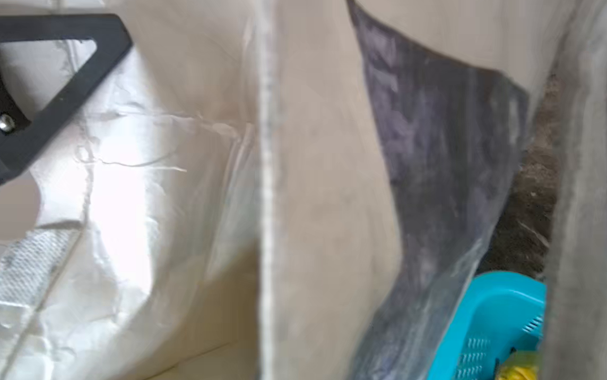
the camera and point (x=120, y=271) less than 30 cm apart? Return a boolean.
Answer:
True
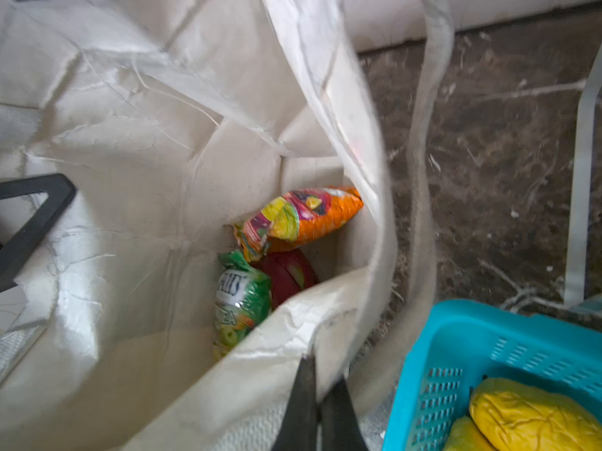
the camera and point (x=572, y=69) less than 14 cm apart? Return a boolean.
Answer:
False
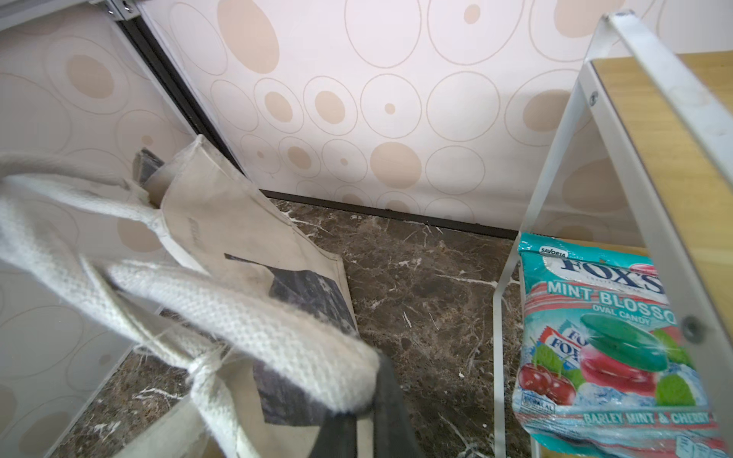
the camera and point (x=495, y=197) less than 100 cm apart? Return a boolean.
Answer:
True
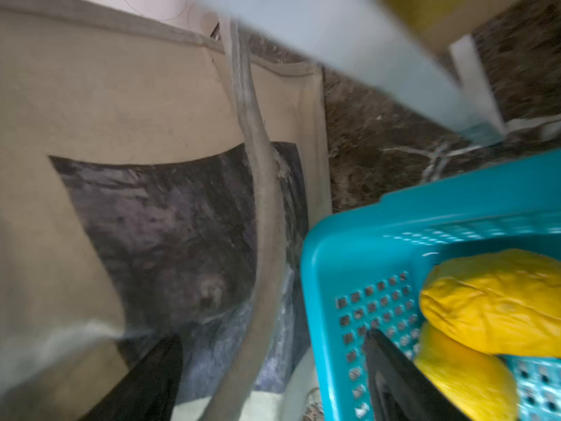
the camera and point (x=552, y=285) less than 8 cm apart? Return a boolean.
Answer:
False
